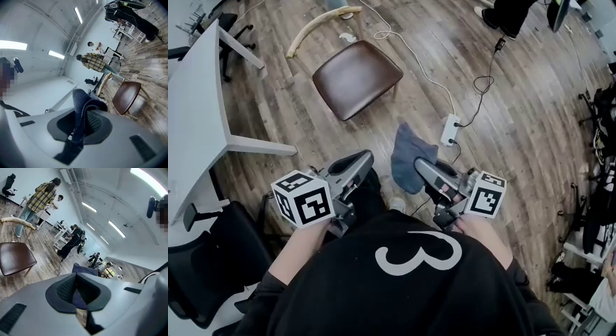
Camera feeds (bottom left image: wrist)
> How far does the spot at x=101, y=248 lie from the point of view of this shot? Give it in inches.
214.4
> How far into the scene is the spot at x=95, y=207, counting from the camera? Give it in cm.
340.6
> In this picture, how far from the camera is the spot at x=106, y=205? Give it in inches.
100.7
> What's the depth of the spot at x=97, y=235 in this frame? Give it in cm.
569.7
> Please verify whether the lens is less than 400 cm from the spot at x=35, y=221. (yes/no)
yes
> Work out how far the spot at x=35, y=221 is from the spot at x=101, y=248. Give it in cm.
565.0
